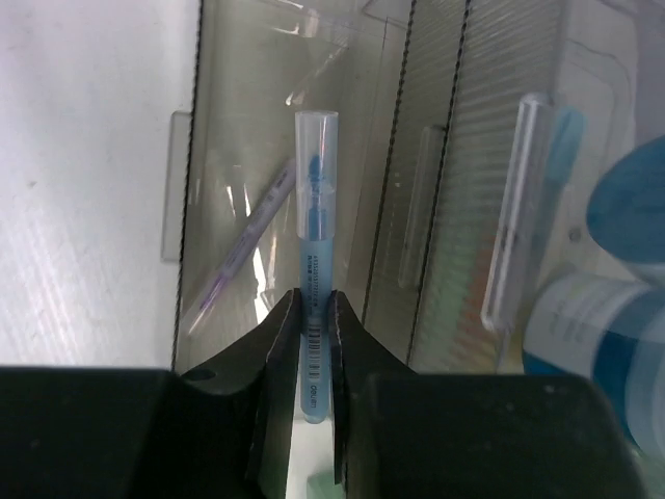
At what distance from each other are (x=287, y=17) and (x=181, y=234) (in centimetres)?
14.3

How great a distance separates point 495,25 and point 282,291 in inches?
7.24

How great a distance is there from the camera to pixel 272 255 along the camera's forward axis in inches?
10.18

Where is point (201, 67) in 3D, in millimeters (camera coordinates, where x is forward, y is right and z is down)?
(228, -75, -107)

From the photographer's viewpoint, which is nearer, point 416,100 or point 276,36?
point 416,100

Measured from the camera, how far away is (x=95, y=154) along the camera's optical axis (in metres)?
0.22

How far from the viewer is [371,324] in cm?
21.0

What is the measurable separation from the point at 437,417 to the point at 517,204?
3.99 inches

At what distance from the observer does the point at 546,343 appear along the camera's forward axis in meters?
0.17

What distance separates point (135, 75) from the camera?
0.22 m

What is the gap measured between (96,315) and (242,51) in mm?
173

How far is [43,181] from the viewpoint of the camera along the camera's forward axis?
0.21 m

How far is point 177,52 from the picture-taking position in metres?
0.22

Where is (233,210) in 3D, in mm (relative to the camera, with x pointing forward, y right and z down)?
(246, -60, -27)

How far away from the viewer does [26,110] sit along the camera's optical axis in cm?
20.4

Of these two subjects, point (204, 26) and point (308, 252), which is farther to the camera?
point (204, 26)

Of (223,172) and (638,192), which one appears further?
(223,172)

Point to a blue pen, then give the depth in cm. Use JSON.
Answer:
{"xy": [315, 208], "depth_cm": 12.3}
